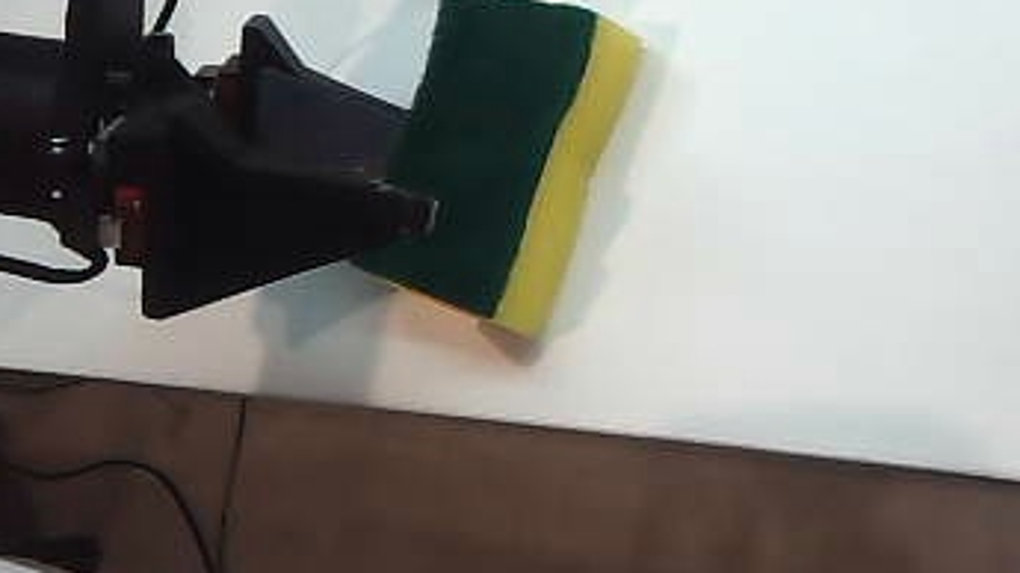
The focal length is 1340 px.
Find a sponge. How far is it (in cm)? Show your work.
Position in the image: (515, 107)
Opposite edges: (445, 301), (551, 3)
Apparent span = √((551 − 445)² + (301 − 3)²) = 316 px
Physical span ≈ 10.1 cm
Distance from the camera = focal length × physical span / apparent span = 1340 × 10.1 / 316 = 42.8 cm
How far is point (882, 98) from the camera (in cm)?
37.9
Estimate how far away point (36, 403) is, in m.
2.081
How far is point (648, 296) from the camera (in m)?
0.412
